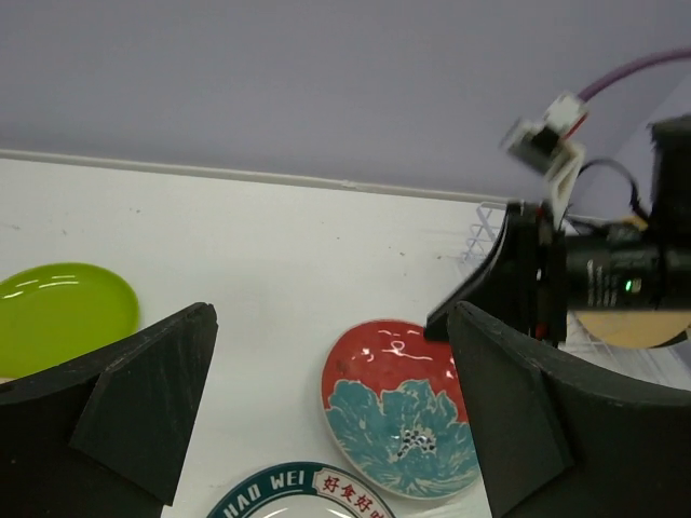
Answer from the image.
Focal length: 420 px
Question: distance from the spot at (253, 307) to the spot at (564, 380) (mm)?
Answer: 477 mm.

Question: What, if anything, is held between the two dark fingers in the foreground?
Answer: The fingers are open and hold nothing.

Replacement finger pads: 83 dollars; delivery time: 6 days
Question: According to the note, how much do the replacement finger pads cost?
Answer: 83 dollars

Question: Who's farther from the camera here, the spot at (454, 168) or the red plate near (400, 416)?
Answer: The spot at (454, 168).

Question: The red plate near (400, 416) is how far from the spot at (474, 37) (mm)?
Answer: 550 mm.

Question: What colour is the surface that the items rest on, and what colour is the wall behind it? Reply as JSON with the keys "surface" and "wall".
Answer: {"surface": "white", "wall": "grey"}

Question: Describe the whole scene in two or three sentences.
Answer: Several plates lie on a white surface, including a plain green one, one with a large flower design, and one with a dark teal rim bearing lettering. A white wire rack stands on the right, partly hidden behind a blurry black robotic device. Two dark gripper fingers reach in from the lower edges of the view.

